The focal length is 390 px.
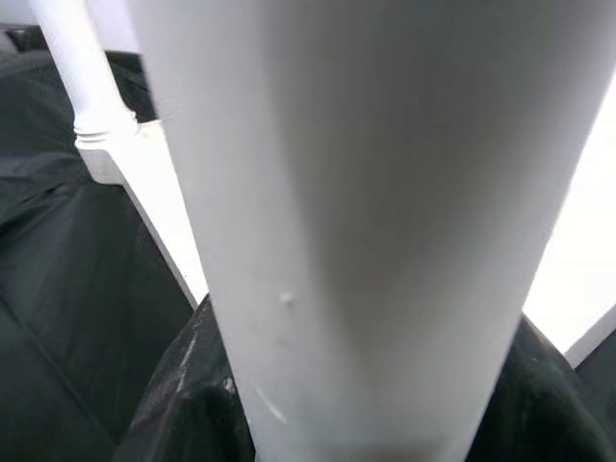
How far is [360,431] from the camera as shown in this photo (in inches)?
2.27

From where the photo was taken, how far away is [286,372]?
0.057 metres

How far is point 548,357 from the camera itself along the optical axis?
61 mm

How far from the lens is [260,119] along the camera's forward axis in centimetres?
4.5

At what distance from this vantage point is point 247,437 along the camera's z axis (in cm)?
6.3

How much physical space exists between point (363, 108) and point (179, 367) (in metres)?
0.047

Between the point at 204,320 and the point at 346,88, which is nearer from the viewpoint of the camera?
the point at 346,88

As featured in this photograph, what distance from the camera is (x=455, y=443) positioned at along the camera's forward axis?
0.199 feet

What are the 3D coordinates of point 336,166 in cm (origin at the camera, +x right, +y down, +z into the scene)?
(0.3, -0.7, 4.6)

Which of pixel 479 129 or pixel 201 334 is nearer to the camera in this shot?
pixel 479 129

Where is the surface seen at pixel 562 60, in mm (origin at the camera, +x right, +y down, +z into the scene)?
(27, -18, 42)

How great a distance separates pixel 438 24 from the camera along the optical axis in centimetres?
3.9

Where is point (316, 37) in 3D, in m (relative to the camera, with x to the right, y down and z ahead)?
(0.001, -0.020, 0.040)

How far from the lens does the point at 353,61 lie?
41mm

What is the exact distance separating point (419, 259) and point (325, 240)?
13mm

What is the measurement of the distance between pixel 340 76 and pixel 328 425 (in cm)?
4.9

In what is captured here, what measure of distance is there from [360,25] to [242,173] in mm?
21

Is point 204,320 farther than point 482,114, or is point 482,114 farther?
point 204,320

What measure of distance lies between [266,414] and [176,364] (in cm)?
1.6

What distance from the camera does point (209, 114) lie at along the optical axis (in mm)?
47
